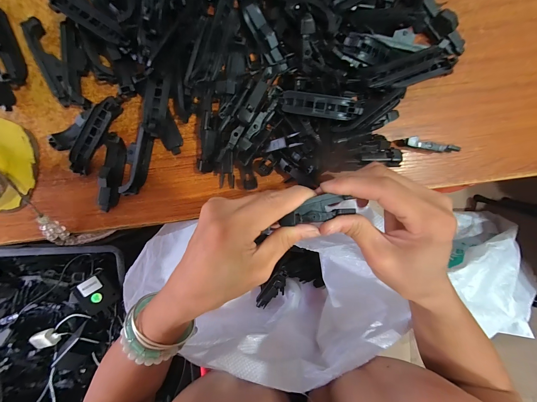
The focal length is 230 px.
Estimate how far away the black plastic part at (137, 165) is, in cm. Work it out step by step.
Endpoints: (141, 126), (125, 195)
Physical size ≈ 6.9 cm
Size in pixels = √((141 − 125)² + (195 − 126)²) = 71 px
Depth = focal length × physical size ÷ size in pixels = 230 × 6.9 ÷ 71 = 22.4 cm
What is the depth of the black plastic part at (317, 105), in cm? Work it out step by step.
Endpoints: (282, 101), (362, 111)
Physical size ≈ 7.3 cm
Size in pixels = √((362 − 282)² + (111 − 101)²) = 81 px
Depth = focal length × physical size ÷ size in pixels = 230 × 7.3 ÷ 81 = 20.7 cm
